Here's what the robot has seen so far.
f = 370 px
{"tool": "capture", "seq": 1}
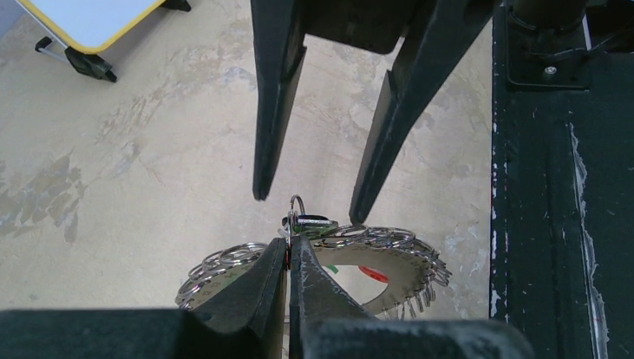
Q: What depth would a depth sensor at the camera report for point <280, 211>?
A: 32.7 cm
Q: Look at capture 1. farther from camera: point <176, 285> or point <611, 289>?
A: Point <176, 285>
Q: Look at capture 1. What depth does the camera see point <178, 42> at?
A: 48.1 cm
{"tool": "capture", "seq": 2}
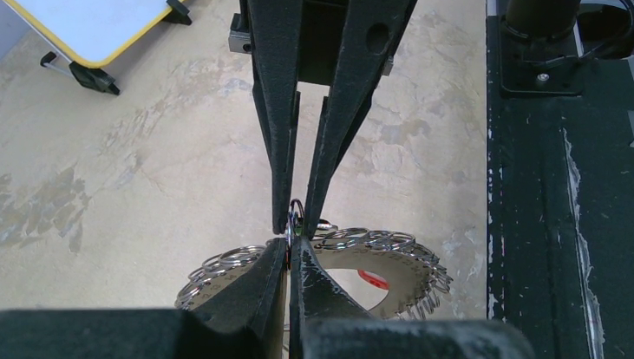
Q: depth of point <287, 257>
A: 12.3 cm
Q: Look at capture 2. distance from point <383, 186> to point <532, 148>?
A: 13.2 cm
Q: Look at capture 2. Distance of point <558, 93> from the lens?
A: 34.5 cm
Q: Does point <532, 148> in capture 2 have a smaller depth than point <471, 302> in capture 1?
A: No
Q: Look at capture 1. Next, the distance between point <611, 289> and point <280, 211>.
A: 24.5 cm
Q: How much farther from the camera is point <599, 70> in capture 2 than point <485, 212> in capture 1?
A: 5.7 cm
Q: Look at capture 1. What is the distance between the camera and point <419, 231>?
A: 29.8 cm
